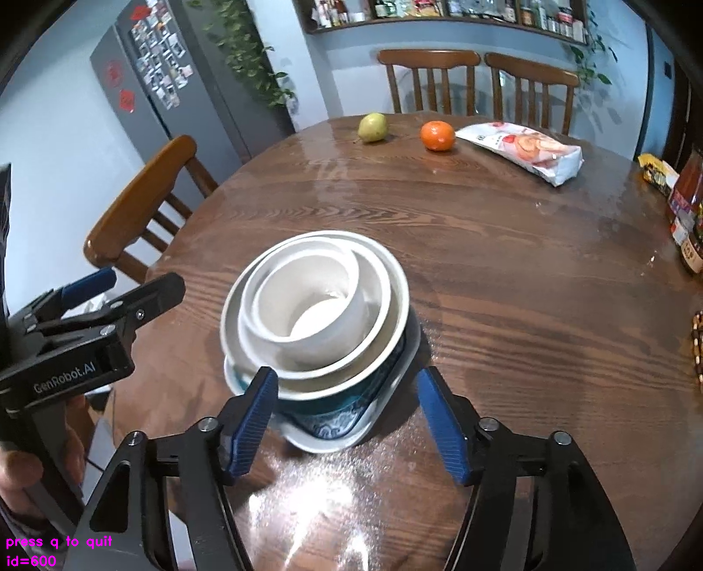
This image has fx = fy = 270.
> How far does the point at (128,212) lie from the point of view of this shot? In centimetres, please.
39.8
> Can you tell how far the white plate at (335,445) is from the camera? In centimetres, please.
18.2
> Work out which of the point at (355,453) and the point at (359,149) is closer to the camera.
point at (355,453)
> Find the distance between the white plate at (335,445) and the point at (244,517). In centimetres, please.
11.5
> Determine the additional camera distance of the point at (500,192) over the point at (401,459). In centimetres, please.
13.9
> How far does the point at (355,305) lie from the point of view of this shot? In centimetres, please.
16.6
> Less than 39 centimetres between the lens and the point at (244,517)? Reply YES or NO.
YES.
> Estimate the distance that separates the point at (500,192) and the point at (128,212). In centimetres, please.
67.2
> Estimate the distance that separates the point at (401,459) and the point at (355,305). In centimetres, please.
12.4
